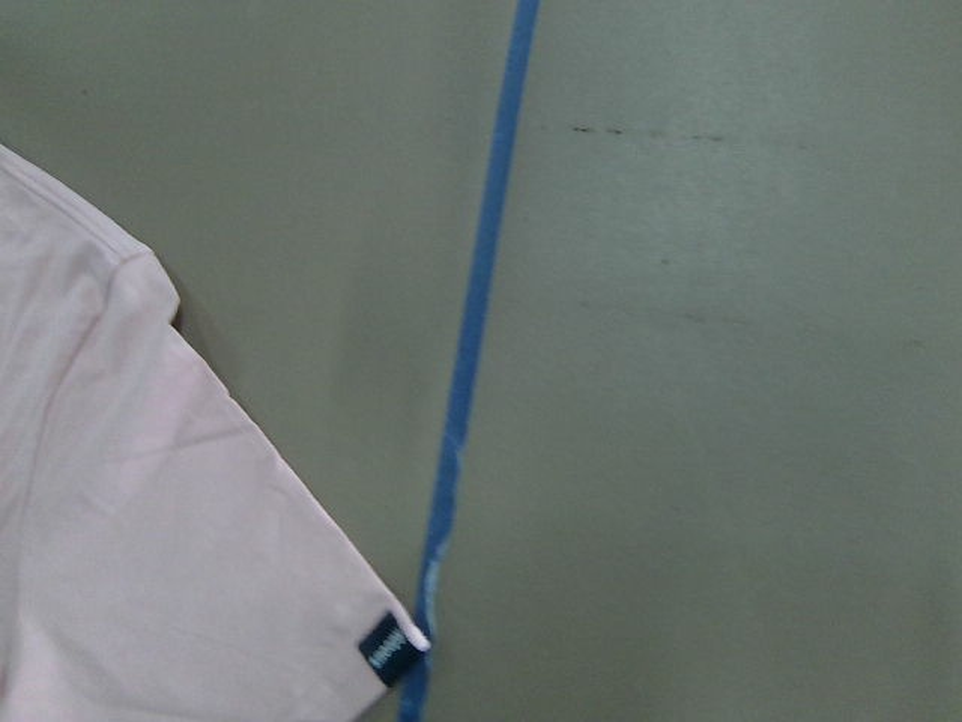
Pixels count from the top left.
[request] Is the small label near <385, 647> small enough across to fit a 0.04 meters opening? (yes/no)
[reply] yes
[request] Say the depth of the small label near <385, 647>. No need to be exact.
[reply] 27 centimeters
